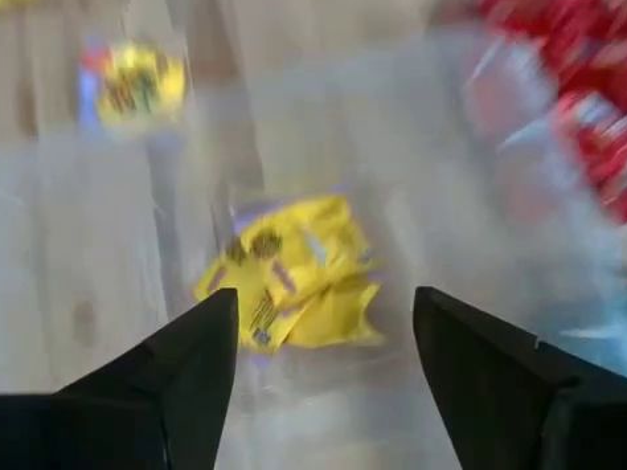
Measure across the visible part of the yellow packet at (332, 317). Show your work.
Physical span ≈ 3.9 cm
Edges: (330, 287), (334, 343)
Span in pixels = sqrt((334 - 330)^2 + (343 - 287)^2) = 56 px
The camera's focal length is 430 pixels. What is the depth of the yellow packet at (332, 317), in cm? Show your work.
Depth = focal length * physical span / span in pixels = 430 * 3.9 / 56 = 29.9 cm
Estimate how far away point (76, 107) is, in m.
0.348
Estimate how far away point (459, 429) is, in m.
0.083
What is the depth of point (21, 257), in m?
0.330
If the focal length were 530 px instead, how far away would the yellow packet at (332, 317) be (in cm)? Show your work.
Depth = focal length * physical span / span in pixels = 530 * 3.9 / 56 = 36.9 cm
